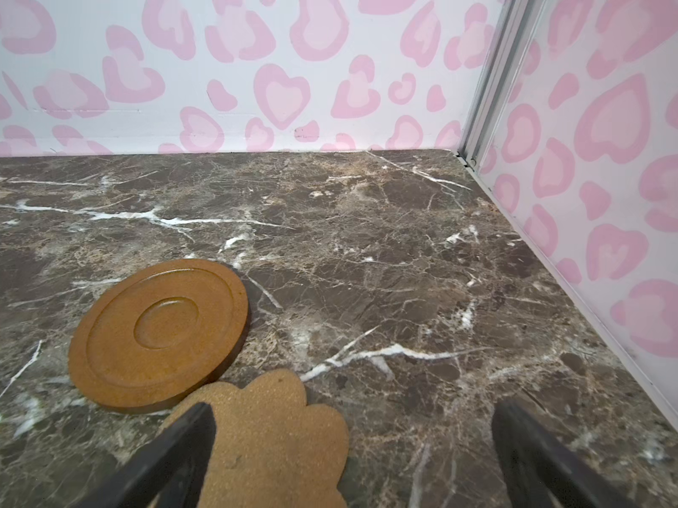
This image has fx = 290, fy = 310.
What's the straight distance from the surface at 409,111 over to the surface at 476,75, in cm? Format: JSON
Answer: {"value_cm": 10.3}
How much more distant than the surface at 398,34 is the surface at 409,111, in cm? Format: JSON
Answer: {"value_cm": 6.4}
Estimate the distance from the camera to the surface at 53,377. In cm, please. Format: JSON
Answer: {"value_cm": 18.5}
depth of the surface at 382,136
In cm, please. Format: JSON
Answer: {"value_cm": 44.1}
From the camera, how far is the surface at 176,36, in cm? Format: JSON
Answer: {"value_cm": 33.5}
